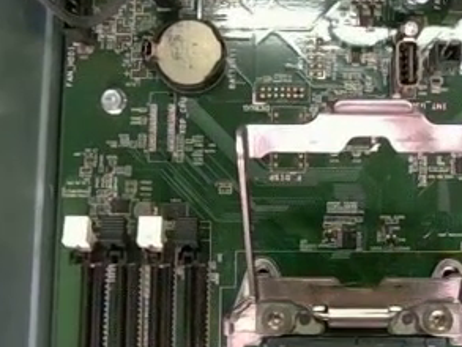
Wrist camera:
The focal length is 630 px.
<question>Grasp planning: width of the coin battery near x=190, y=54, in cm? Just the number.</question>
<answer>2.1</answer>
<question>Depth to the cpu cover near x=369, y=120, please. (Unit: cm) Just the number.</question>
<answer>13.9</answer>
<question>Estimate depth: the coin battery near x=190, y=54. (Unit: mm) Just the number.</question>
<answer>186</answer>
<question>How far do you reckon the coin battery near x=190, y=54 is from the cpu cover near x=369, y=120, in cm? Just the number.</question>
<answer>7.3</answer>
